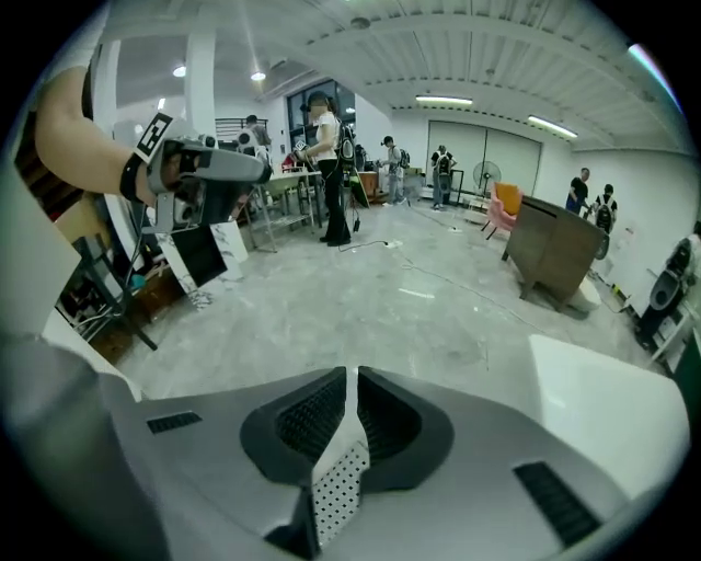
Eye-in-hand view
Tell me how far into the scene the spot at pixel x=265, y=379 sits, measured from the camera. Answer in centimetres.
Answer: Looks like 64.6 centimetres.
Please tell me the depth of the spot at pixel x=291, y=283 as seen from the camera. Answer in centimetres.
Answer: Maybe 125.2 centimetres.
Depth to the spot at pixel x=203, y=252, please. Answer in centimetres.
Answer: I'd say 91.4 centimetres.
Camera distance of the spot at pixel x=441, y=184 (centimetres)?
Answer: Estimated at 327.3 centimetres.
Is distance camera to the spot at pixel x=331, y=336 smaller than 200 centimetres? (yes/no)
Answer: yes
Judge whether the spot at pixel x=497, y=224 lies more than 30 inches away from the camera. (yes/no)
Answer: yes
